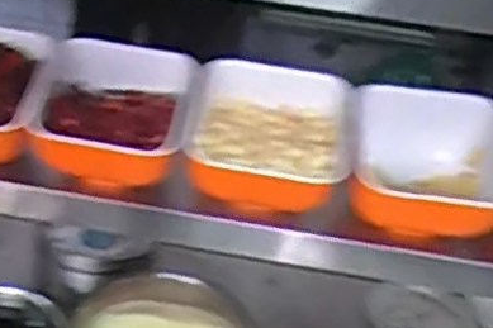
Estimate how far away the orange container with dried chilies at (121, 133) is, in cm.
95.8
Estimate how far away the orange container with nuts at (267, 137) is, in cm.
94.5
